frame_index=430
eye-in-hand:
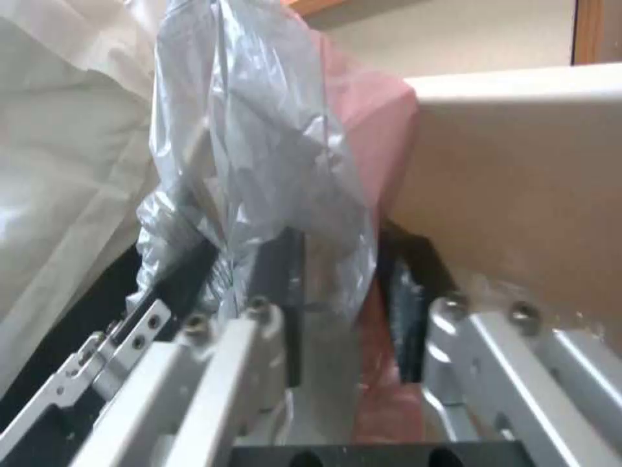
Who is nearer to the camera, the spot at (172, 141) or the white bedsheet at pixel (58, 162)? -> spot at (172, 141)
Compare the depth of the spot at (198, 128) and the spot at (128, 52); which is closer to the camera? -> spot at (198, 128)
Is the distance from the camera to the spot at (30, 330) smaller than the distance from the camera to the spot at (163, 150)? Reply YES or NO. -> NO
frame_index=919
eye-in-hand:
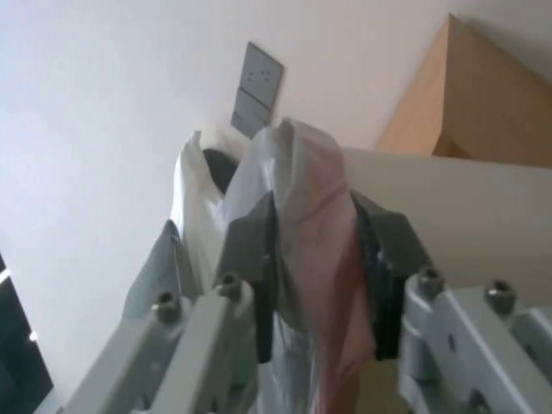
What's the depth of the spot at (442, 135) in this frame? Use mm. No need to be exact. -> 281
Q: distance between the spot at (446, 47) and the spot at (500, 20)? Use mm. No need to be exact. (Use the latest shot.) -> 155
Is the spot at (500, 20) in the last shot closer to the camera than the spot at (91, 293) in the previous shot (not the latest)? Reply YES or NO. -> NO
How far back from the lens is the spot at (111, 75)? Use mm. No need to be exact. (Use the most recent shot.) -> 886
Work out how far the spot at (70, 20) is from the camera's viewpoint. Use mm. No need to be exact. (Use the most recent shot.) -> 867
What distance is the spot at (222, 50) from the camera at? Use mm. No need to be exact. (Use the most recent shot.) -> 711
